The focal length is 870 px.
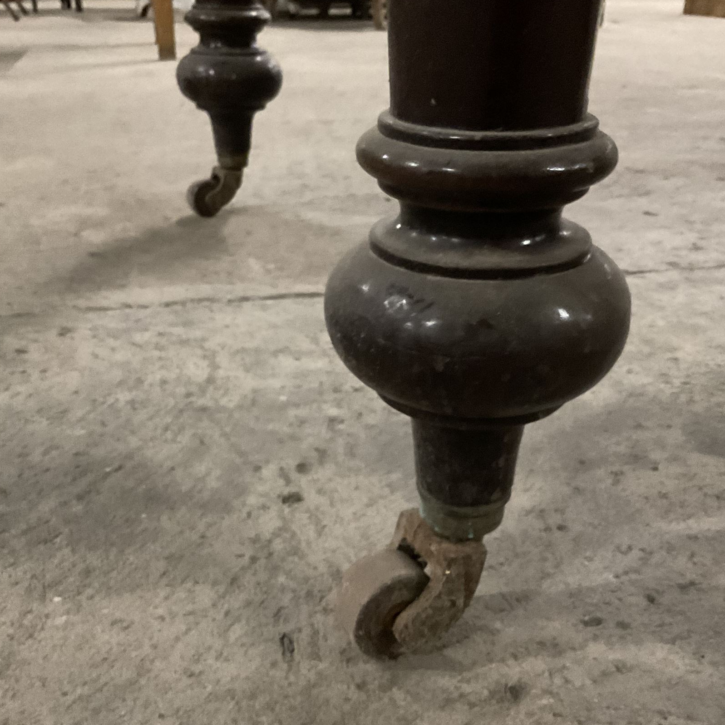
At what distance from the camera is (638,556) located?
0.70m

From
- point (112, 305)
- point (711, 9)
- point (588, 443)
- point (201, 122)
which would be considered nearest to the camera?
point (588, 443)

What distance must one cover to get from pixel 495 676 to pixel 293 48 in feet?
12.5

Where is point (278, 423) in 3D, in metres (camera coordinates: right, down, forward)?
(-0.09, 0.06, 0.90)

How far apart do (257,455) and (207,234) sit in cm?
69

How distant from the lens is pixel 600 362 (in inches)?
18.4

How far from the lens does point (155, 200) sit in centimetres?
161

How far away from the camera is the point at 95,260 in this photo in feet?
4.32

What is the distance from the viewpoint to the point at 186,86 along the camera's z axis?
1.32m

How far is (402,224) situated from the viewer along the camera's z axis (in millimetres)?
476

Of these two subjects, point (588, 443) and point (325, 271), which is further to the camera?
point (325, 271)

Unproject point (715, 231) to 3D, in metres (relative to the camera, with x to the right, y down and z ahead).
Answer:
(0.60, -0.22, 1.47)

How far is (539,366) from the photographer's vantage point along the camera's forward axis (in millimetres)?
440

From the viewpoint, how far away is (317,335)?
1.10 m

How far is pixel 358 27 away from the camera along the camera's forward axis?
197 inches

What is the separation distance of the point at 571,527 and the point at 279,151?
1.46 metres

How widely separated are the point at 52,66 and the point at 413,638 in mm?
3281

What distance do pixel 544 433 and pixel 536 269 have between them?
0.47 meters

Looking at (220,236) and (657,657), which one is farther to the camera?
(220,236)

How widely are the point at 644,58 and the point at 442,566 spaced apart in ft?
11.5

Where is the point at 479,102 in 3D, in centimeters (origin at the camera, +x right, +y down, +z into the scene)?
(6, -13, 42)

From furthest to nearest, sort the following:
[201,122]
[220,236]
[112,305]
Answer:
[201,122]
[220,236]
[112,305]

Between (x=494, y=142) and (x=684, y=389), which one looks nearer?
(x=494, y=142)
